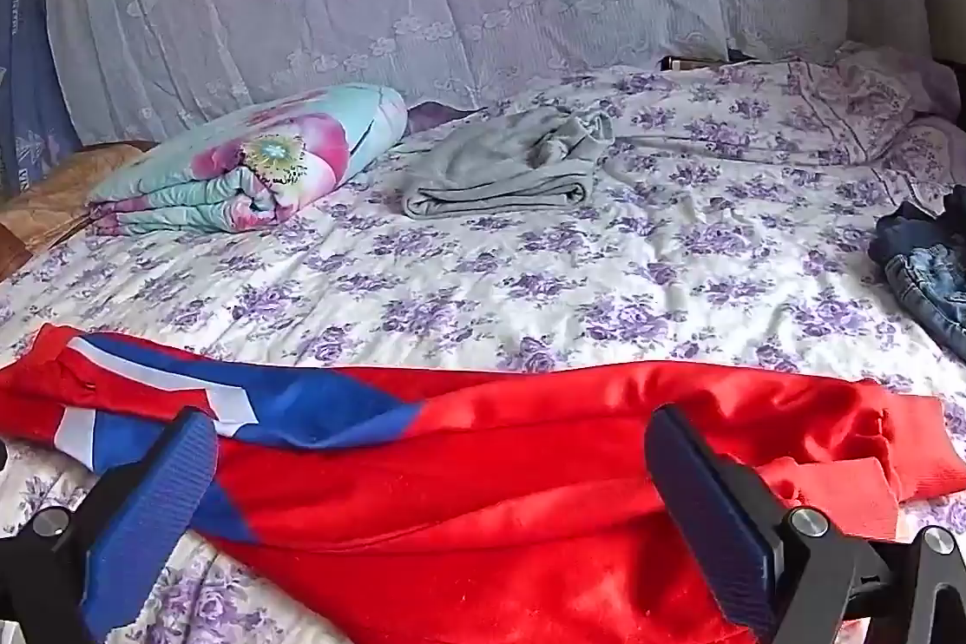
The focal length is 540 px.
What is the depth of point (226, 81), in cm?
103.9
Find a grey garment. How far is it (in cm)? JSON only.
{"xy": [532, 160], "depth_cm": 64.0}
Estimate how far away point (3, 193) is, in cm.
140.2
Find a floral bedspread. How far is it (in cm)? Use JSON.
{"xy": [744, 183], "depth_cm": 57.1}
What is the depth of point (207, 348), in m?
0.427
